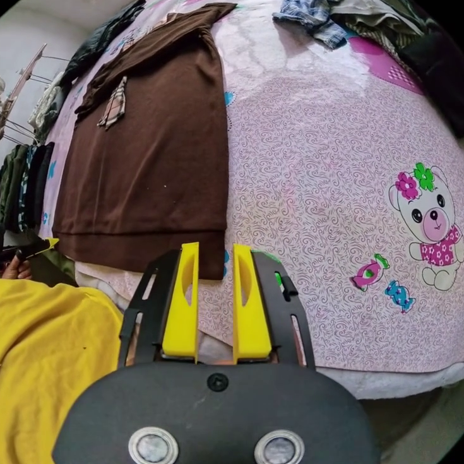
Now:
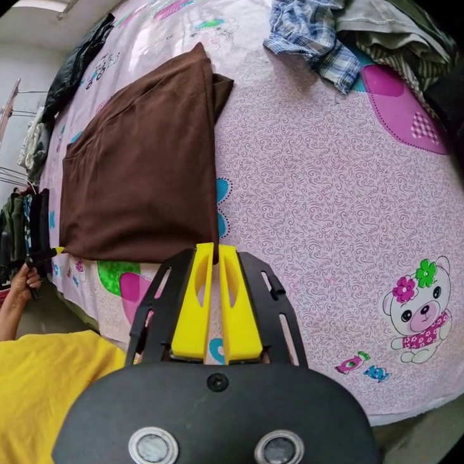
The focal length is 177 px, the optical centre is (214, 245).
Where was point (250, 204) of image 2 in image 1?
[251, 108]
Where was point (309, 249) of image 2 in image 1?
[304, 139]
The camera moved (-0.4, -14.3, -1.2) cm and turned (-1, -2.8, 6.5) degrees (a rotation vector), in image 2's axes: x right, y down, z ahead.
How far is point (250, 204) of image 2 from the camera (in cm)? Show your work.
Match in image 1: (251, 108)
Lens distortion: too large to triangulate
Depth ≈ 20.0 cm
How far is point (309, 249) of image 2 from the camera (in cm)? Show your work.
Match in image 1: (304, 139)
Lens distortion: too large to triangulate
Depth ≈ 17.5 cm
